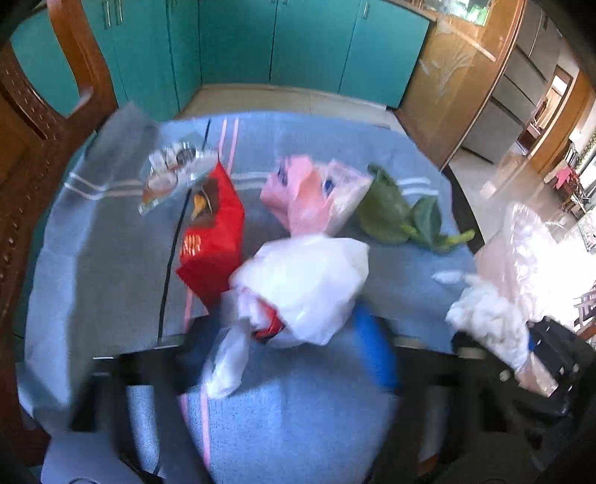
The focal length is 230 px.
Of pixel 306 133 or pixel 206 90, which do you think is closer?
pixel 306 133

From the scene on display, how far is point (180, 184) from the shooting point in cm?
15.3

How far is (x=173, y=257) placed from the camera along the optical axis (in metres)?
0.16

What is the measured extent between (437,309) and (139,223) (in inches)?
10.30

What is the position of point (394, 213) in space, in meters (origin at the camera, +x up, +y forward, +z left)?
(0.020, 0.161, -0.081)

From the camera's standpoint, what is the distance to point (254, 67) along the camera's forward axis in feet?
3.41

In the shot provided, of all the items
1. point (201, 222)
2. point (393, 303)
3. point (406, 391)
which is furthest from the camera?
point (393, 303)

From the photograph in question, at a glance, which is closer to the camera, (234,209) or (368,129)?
(234,209)

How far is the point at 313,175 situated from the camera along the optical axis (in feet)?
0.41

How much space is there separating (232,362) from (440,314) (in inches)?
6.26

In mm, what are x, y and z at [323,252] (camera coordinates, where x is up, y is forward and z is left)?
(-6, 101, -16)

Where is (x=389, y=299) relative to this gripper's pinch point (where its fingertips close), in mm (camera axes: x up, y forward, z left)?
(-9, 24, -75)

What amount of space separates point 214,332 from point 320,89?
146.8 centimetres

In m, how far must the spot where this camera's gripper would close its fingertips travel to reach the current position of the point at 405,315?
0.09

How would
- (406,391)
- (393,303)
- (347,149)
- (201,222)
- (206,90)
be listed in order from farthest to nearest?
1. (206,90)
2. (347,149)
3. (393,303)
4. (201,222)
5. (406,391)

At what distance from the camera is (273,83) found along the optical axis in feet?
3.77

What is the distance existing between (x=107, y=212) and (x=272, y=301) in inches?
7.66

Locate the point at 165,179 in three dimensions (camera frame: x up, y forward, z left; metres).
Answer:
(0.045, 0.150, 0.092)

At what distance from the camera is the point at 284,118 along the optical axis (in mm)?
237

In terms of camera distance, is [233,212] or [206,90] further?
[206,90]

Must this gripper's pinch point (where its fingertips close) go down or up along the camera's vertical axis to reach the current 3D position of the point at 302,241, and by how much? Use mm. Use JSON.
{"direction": "up", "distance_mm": 34}

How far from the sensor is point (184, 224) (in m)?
0.17

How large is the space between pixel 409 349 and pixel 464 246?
0.574ft

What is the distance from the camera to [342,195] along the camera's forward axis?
0.397 feet

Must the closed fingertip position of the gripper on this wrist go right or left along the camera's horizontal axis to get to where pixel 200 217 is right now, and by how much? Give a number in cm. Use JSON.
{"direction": "left", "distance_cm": 4.6}

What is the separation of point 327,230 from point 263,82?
1.40 meters

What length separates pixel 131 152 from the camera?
21.2 centimetres
